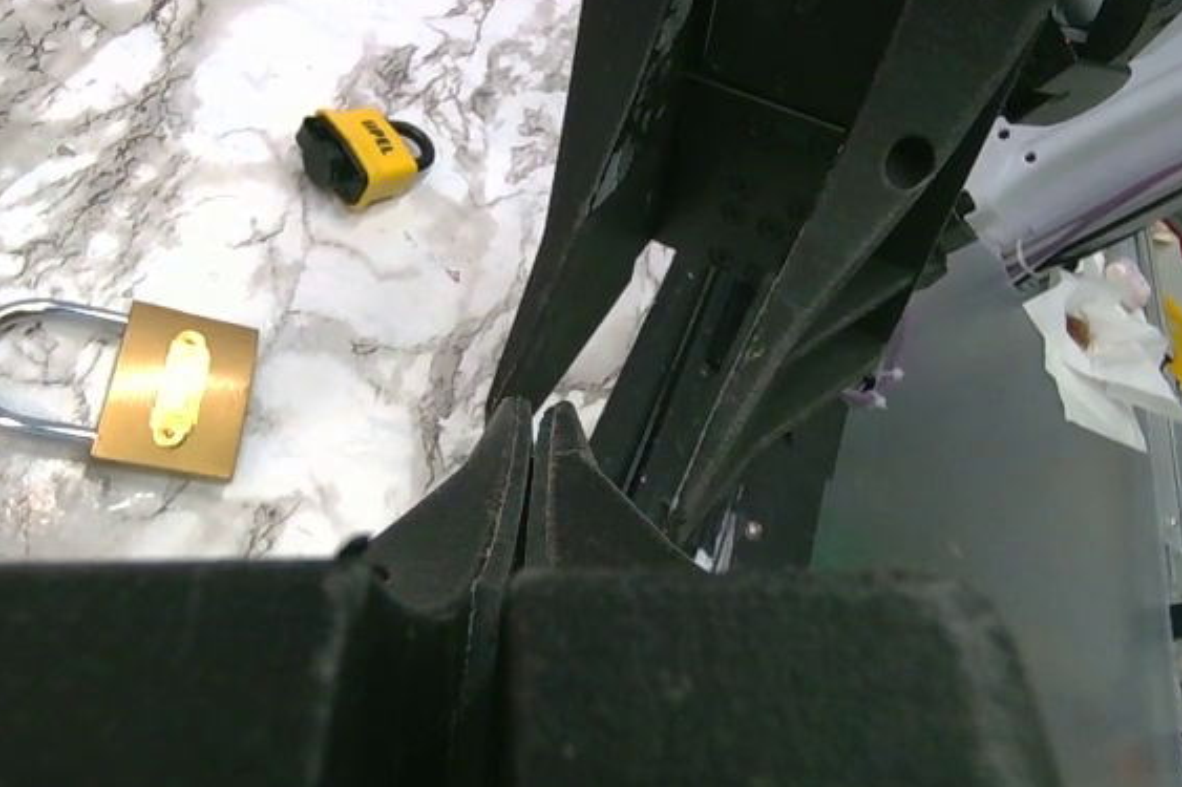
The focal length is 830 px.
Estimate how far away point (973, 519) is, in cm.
59.2
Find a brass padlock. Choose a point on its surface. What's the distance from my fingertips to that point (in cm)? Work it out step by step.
Where the fingertips would meet: pixel (539, 420), depth ≈ 14.9 cm
Brass padlock: pixel (179, 391), depth ≈ 31.9 cm
Ahead = object depth - fingertip depth = 31.9 - 14.9 = 17.0 cm
Right of the fingertips ≈ -14.7 cm
Down from the fingertips ≈ 1.0 cm
Straight-line distance = sqrt(ahead^2 + right^2 + down^2) = sqrt(17.0^2 + (-14.7)^2 + 1.0^2) = 22.5 cm
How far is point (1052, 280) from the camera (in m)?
0.798
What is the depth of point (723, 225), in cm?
20.5
